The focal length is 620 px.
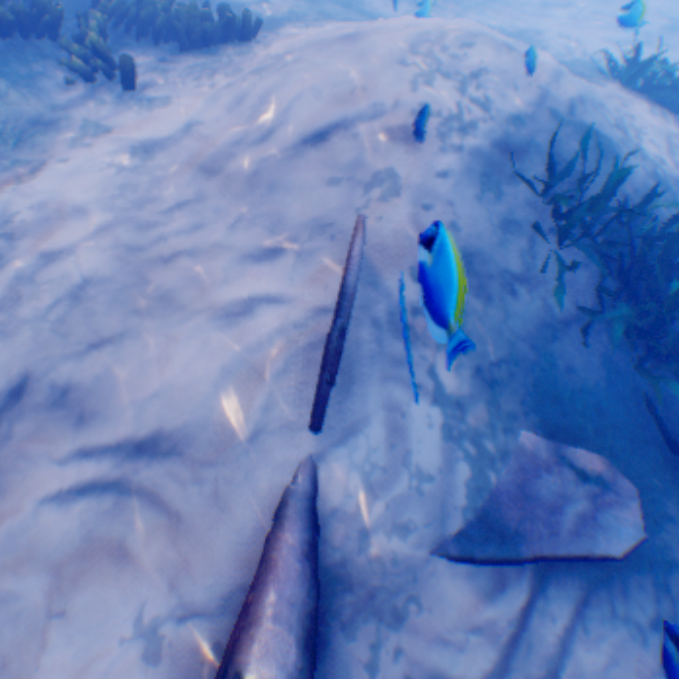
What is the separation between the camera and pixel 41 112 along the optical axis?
282 inches

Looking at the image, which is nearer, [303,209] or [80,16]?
[303,209]

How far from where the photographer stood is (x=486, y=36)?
7.79 m

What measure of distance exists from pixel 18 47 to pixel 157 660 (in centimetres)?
765

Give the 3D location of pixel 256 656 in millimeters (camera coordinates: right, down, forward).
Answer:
(-575, 1997, 4378)

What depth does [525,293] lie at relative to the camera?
6479 millimetres

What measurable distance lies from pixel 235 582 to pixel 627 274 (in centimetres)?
479

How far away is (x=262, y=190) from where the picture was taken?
634 cm

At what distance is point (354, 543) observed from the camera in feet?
16.6

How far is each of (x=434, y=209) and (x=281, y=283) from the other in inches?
70.5

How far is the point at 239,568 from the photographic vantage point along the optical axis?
15.8ft

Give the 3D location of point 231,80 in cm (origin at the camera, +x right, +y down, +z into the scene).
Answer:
(-143, -343, 771)

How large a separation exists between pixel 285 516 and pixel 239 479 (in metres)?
0.45

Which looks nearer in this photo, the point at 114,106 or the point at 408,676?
the point at 408,676

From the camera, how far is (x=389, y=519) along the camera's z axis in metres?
5.20

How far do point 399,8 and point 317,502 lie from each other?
12.4 meters

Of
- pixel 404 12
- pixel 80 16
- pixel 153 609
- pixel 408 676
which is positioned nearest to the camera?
pixel 153 609

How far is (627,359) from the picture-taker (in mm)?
6925

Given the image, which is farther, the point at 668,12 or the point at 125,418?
the point at 668,12

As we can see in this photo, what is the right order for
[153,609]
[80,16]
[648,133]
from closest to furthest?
[153,609]
[80,16]
[648,133]

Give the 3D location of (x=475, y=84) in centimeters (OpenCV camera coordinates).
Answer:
(154, -295, 705)

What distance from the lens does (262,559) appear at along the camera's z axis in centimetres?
482

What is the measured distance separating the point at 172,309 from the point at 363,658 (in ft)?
9.96
